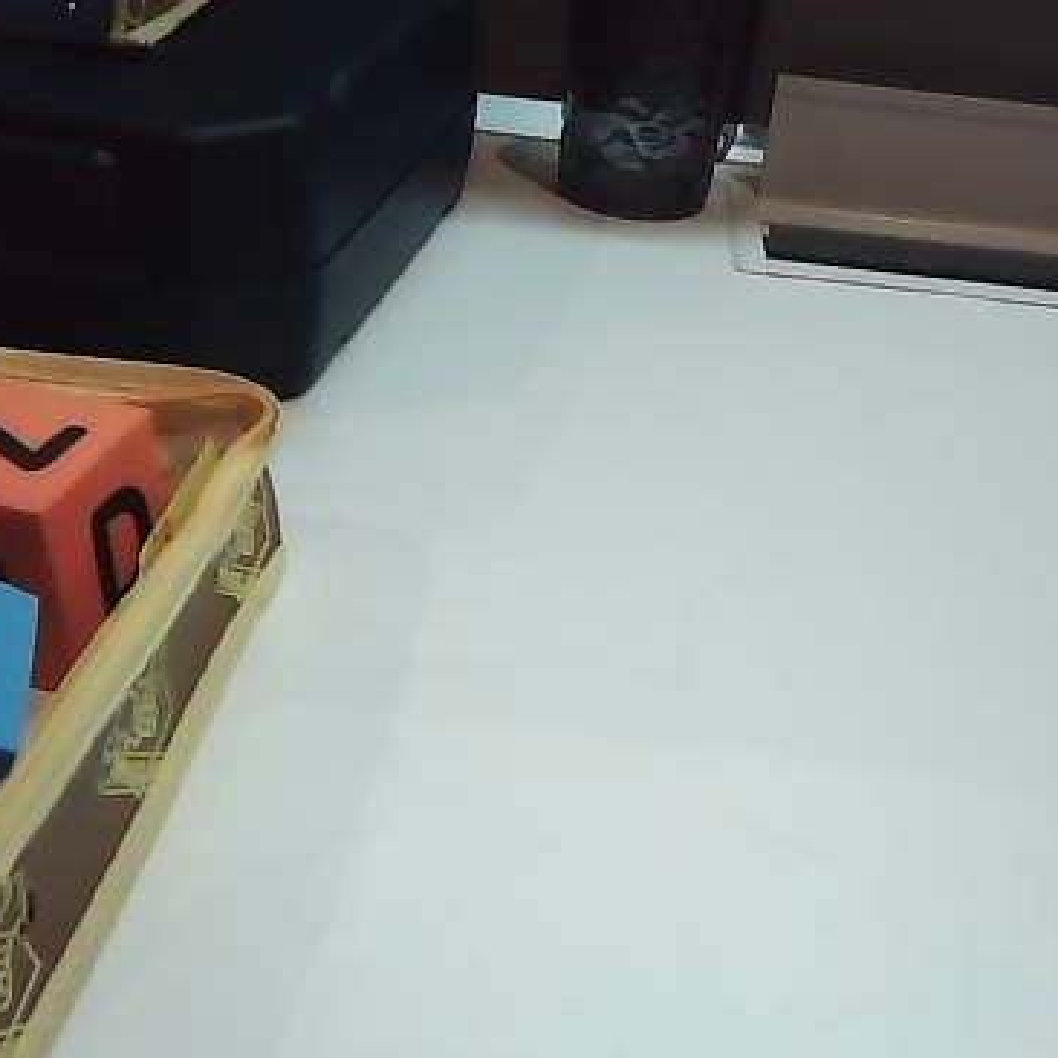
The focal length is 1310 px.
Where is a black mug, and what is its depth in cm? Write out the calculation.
Position in the image: (651, 62)
Edge pixels: (566, 98), (730, 110)
Apparent size = sqrt((730 - 566)**2 + (110 - 98)**2) = 164 px
Actual size ~ 7.7 cm
Distance from the camera = focal length * actual size / apparent size = 1310 * 7.7 / 164 = 61.5 cm
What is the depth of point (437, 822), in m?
0.292
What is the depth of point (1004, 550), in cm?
40.7
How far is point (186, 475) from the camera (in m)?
0.338
